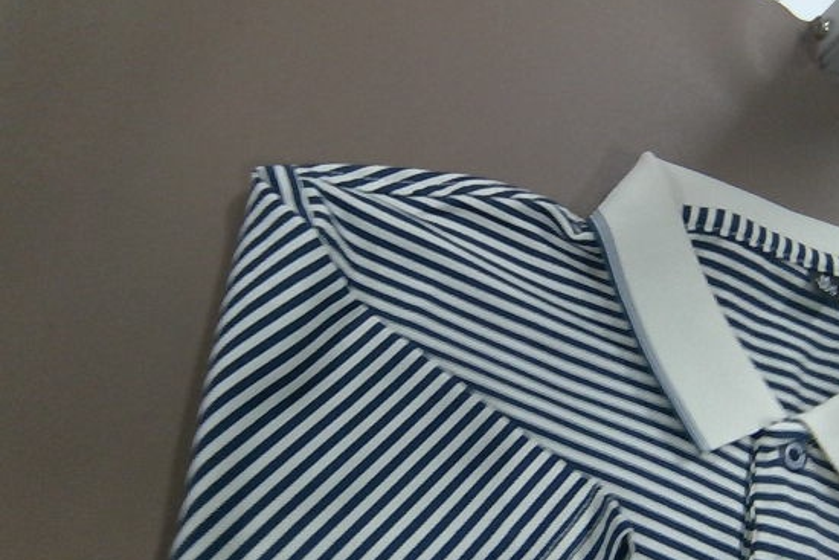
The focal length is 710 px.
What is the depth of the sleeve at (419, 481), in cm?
22.2
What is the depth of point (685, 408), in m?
0.261
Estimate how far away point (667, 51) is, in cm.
32.3
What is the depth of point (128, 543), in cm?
20.9
